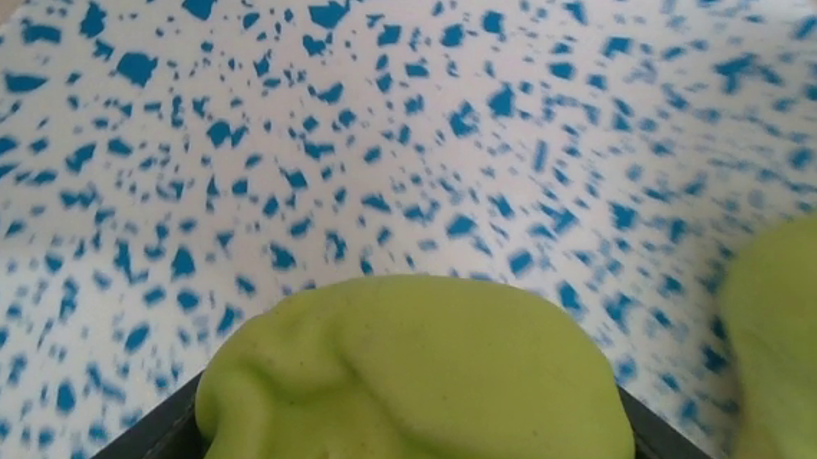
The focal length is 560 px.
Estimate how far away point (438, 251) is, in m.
0.13
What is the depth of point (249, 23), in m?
0.12
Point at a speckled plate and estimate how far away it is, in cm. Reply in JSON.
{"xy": [323, 71], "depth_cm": 12.8}
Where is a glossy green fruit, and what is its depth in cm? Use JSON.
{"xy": [405, 410], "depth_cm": 6.7}
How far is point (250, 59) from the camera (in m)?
0.13
